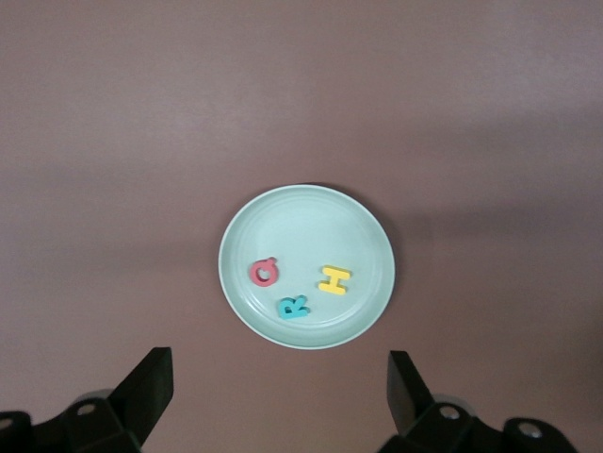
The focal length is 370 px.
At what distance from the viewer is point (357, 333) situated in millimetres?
425

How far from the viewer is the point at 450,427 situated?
0.323 feet

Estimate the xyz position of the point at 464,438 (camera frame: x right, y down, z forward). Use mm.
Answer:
(42, 54, 95)

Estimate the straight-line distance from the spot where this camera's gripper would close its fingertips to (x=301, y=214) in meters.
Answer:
0.27

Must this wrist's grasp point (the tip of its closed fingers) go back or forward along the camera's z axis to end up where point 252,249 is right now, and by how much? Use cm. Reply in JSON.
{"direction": "forward", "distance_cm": 27.1}

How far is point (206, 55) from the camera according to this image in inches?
15.08

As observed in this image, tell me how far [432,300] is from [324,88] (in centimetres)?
27.3

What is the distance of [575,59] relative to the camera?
1.161ft

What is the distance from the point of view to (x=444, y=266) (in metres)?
0.42

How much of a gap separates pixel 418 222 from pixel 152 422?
34.5 centimetres

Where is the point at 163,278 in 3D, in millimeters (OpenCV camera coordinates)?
(-179, 61, 462)

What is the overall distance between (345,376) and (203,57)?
1.367ft

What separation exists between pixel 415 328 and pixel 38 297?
0.50 m

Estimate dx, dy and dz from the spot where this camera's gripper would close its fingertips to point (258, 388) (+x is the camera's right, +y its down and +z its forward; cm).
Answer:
(-5.2, 15.2, 33.1)

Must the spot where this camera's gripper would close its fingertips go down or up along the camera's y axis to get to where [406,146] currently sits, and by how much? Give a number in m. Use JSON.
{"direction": "up", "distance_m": 0.152}

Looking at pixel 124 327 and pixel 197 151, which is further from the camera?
pixel 124 327

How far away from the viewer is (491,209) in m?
0.40

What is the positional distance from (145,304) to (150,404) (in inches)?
14.95

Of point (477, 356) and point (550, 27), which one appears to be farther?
point (477, 356)

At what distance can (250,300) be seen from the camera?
0.45 m

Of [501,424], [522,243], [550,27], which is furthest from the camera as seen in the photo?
[501,424]

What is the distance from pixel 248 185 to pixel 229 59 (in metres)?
0.13

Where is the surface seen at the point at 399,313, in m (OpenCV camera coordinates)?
(0.117, 0.102, 0.445)

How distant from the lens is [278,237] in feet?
1.41

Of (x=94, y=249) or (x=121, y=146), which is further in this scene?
(x=94, y=249)

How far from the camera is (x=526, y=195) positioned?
1.290ft

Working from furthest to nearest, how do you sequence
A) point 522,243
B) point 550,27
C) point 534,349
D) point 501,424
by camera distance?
point 501,424
point 534,349
point 522,243
point 550,27
